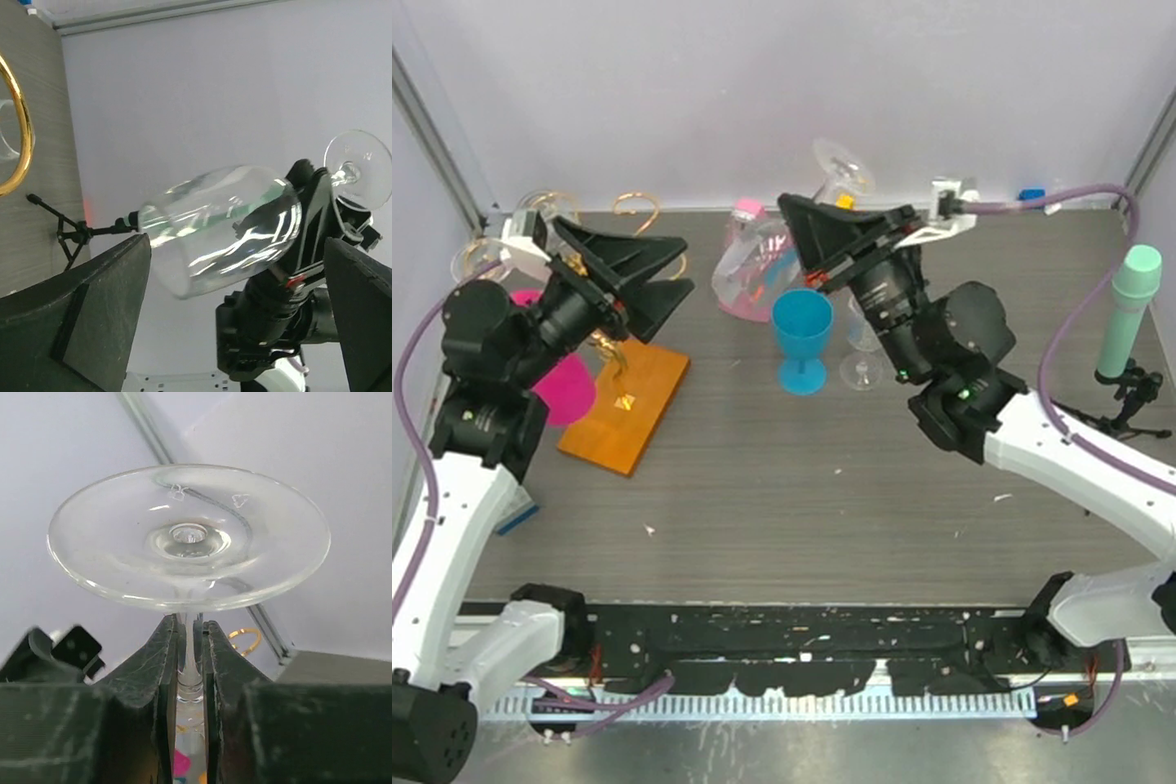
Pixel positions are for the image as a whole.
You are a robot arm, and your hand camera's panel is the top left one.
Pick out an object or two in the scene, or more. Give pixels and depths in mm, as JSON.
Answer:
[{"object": "bowl", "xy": [222, 225], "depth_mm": 185}]

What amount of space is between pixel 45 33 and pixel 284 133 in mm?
590

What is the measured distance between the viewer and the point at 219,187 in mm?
197

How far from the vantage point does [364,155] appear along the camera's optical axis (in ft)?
0.91

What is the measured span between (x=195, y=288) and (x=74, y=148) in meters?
0.78

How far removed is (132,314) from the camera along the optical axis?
0.424 ft

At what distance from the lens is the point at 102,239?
36.25 inches

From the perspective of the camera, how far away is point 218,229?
183mm

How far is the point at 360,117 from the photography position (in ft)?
2.65

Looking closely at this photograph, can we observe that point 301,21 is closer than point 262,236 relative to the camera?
No

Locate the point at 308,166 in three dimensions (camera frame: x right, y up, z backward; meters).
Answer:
(0.078, 0.021, -0.236)

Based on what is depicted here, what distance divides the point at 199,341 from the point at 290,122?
0.59 metres

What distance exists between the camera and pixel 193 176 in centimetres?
88.1

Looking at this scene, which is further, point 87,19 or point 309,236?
point 87,19

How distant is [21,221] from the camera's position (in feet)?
2.16

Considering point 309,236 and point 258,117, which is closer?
point 309,236

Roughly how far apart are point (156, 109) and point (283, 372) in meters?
0.66

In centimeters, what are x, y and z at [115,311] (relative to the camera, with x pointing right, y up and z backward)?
(-2.4, -3.6, -11.2)
